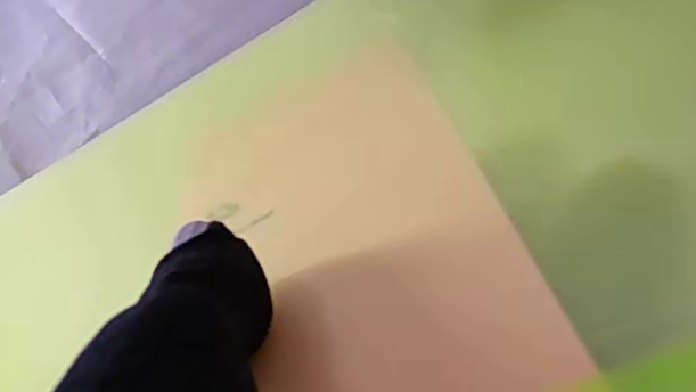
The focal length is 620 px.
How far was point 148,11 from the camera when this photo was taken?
1.869 feet

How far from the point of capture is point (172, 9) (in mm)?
569

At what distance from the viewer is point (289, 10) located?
0.574m

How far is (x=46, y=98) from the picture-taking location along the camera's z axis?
62.3cm

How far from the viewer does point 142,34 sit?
1.907 feet
